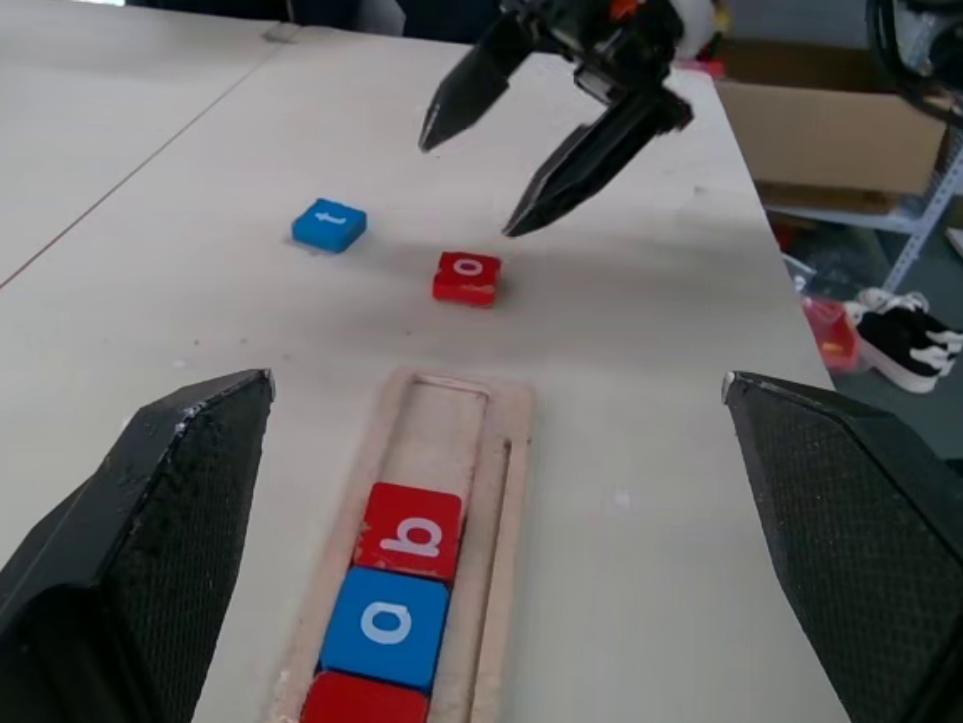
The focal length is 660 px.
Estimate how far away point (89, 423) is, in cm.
23.3
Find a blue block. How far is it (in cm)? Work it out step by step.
Pixel: (385, 628)
Edges: (333, 614), (441, 639)
Apparent span = sqrt((441 - 333)^2 + (639 - 614)^2) = 111 px
Real span: about 3.1 cm
Depth = focal length * real span / apparent span = 660 * 3.1 / 111 = 18.4 cm
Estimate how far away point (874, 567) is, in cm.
6.8
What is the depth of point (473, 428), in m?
0.246
